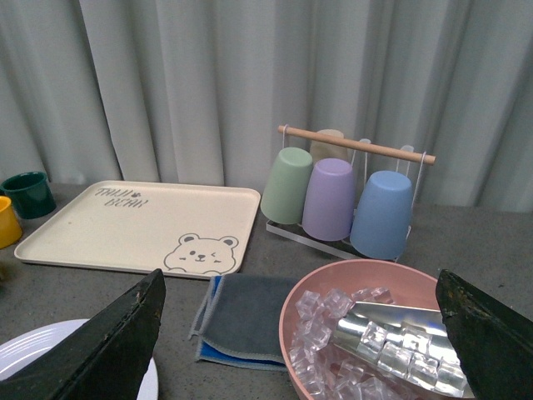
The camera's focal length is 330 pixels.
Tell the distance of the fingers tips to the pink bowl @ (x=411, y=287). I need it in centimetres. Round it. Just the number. 32
